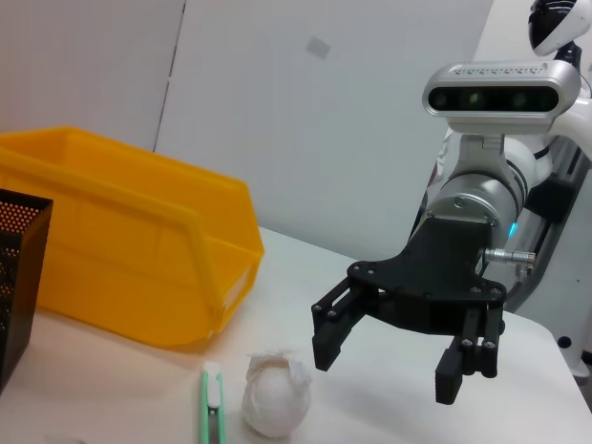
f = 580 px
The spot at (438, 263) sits 0.375 m from the camera.
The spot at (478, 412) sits 0.510 m from the camera.
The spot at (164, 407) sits 0.391 m from the camera.
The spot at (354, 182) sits 0.850 m from the camera.
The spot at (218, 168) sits 0.870 m from the camera.
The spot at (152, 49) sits 0.814 m from the camera.
